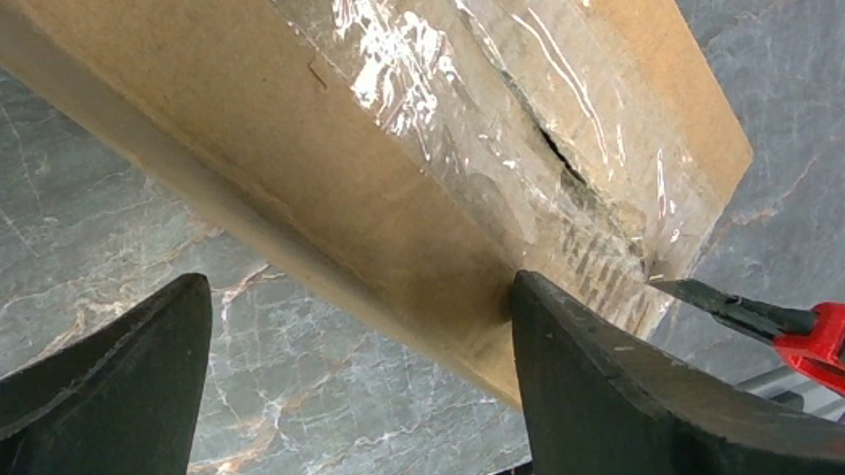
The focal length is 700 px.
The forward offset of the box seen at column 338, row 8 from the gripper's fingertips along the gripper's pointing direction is 12 millimetres.
